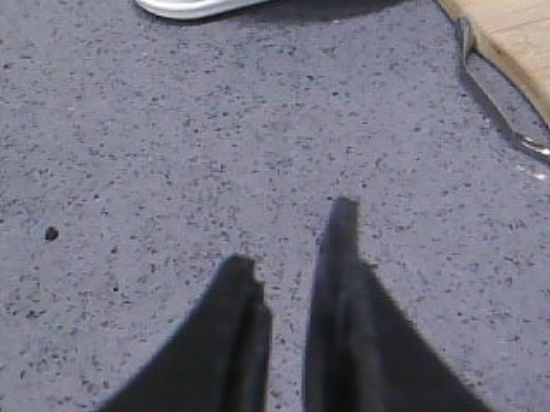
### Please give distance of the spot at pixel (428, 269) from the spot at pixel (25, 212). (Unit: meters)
0.18 meters.

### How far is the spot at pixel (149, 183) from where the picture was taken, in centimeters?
39 centimeters.

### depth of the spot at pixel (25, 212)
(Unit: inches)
15 inches.

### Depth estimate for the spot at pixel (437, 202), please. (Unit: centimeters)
37 centimeters.

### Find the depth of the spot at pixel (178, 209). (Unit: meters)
0.38 meters.

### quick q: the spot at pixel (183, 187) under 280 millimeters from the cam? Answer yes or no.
No.

